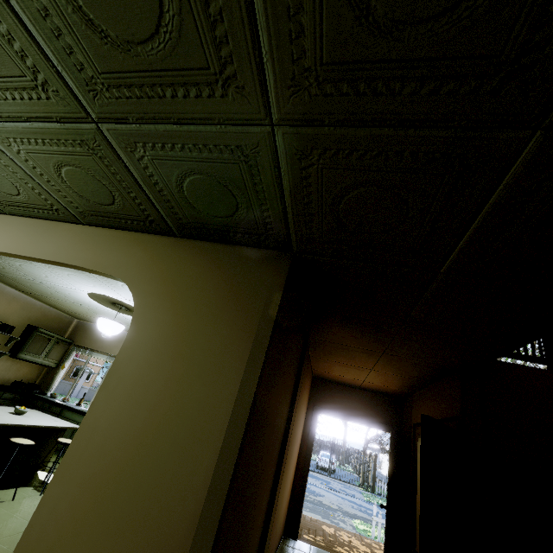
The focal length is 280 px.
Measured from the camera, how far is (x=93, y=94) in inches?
52.9

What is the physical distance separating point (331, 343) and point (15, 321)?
7411 mm

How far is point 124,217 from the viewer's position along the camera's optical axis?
2.28 m

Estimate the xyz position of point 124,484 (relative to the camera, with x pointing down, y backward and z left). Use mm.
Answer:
(1121, -1491, 818)

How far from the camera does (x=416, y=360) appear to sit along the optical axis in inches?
137

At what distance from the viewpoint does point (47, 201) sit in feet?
7.82

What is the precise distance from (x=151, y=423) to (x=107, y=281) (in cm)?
296

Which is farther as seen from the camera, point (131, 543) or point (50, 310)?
point (50, 310)

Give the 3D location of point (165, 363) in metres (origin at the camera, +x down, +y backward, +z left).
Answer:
(0.57, -1.80, 0.72)

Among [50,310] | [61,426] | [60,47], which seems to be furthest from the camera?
[50,310]

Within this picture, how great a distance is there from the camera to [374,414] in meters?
5.73

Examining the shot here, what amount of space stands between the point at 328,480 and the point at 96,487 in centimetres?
2474

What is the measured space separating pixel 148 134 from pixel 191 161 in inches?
9.6

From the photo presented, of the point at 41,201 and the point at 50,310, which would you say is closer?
the point at 41,201

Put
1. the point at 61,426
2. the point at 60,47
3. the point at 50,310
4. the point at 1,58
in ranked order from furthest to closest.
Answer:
1. the point at 50,310
2. the point at 61,426
3. the point at 1,58
4. the point at 60,47

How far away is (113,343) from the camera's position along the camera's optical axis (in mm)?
7438

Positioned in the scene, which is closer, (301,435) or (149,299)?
(149,299)

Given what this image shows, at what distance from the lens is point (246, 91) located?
1143mm

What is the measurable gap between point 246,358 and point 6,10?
1.93 metres

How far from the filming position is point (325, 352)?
167 inches

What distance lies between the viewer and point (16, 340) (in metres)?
6.57

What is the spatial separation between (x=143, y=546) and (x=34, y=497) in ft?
13.0

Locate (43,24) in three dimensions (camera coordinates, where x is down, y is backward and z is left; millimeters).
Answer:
(-1021, -1121, 944)
